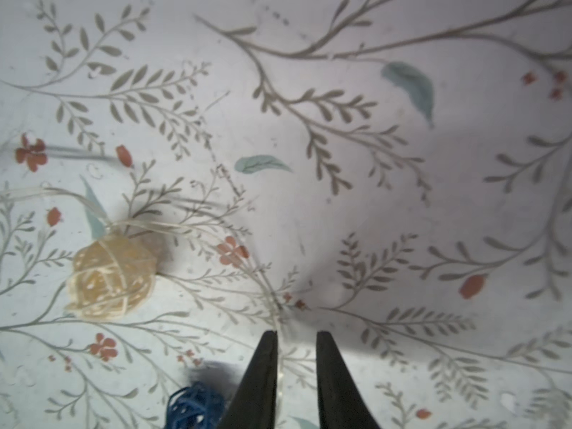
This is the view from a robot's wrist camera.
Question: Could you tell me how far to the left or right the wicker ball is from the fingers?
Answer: left by 8 cm

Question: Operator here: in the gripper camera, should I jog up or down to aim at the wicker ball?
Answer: up

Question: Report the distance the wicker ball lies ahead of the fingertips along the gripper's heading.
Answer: 1 cm

